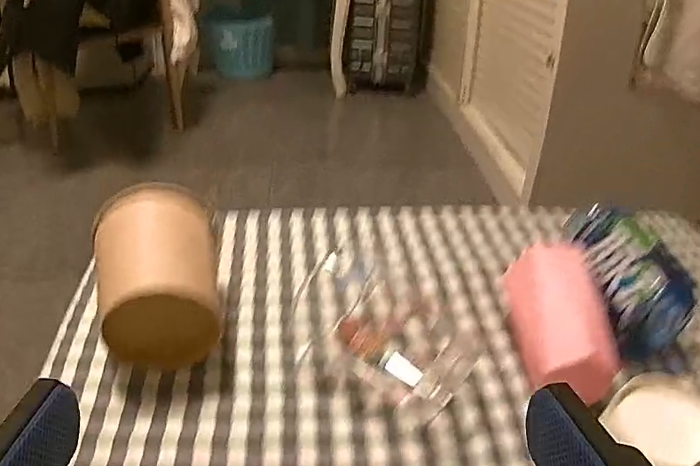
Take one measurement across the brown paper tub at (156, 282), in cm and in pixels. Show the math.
Actual span ~ 7.0 cm
Edge pixels: (96, 282), (215, 271)
Span in pixels = sqrt((215 - 96)**2 + (282 - 271)**2) = 120 px
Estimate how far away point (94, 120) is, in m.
1.989
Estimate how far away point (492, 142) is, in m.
1.584
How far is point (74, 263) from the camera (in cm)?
123.8
